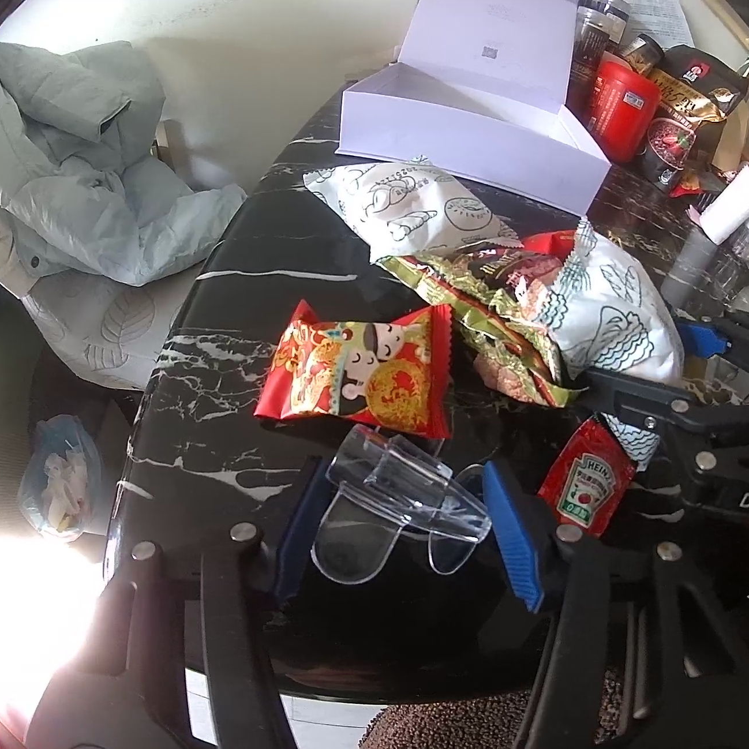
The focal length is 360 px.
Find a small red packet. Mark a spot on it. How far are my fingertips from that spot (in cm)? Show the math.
Where the fingertips would meet: pixel (407, 461), depth ≈ 13.1 cm
Small red packet: pixel (365, 372), depth ≈ 12.5 cm
Forward = object depth - fingertip depth = 12.5 - 13.1 = -0.6 cm
Right of the fingertips ≈ -1.5 cm
Down from the fingertips ≈ -3.3 cm
Distance = √(forward² + right² + down²) = √((-0.6)² + (-1.5)² + (-3.3)²) = 3.7 cm
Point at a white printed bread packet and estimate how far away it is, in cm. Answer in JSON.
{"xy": [602, 310], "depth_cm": 11.6}
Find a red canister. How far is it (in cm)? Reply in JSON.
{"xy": [625, 101], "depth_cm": 31.8}
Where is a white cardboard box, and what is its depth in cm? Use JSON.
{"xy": [471, 96], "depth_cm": 35.7}
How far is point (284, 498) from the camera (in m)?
0.09
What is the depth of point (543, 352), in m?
0.13
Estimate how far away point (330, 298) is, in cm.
17.3
